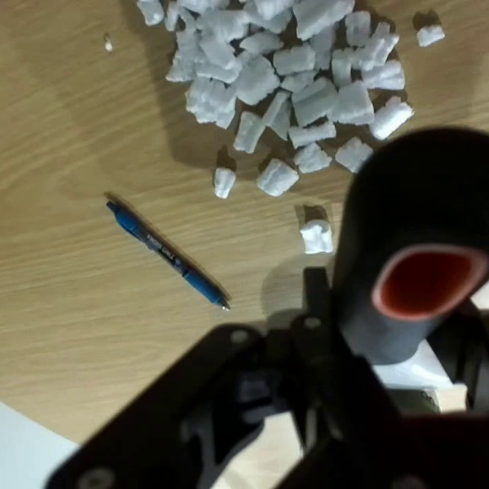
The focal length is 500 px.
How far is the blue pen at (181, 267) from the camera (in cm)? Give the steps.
Real size ≈ 14.3 cm
Opposite edges: (107, 203), (229, 308)
Size in pixels = √((229 − 107)² + (308 − 203)²) = 161 px
Depth = focal length × real size ÷ size in pixels = 500 × 14.3 ÷ 161 = 44.4 cm
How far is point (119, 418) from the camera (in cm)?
9.1
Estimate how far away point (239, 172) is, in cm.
38.0
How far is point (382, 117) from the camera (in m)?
0.33
